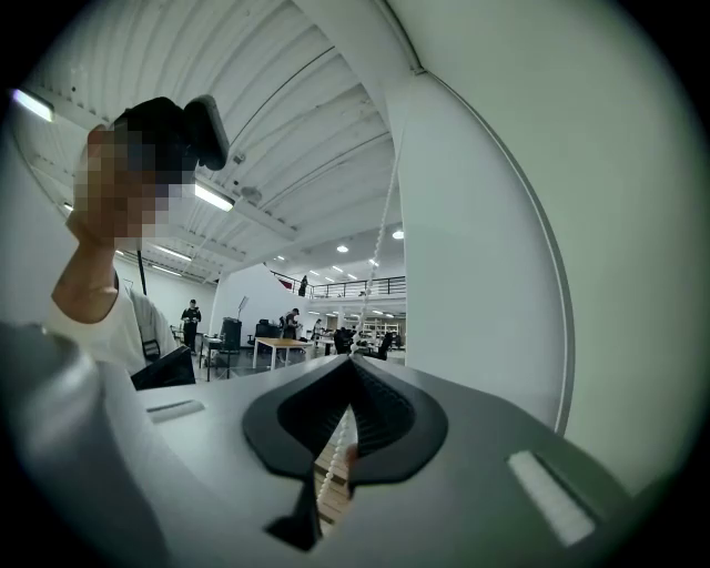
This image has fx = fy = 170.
Input: distance camera the spot at (318, 226)
Give it in feet. Roughly is fine.
Output: approx. 7 ft
Input: distance camera the spot at (375, 208)
Give it in feet. Roughly is fine.
Output: approx. 6 ft
Input: distance camera the spot at (300, 303)
Give it in feet. Roughly is fine.
Output: approx. 15 ft
Input: distance camera the spot at (277, 294)
Give it in feet. Roughly is fine.
Output: approx. 14 ft
Input: distance camera the spot at (343, 344)
Give it in feet. Roughly is fine.
Output: approx. 12 ft
Input: Say how far the spot at (277, 294) is from the spot at (300, 303). Give it in feet. Roughly is fine.
Output: approx. 2 ft
Input: The spot at (498, 318): less than 0.4 ft from camera? (yes/no)
Output: no
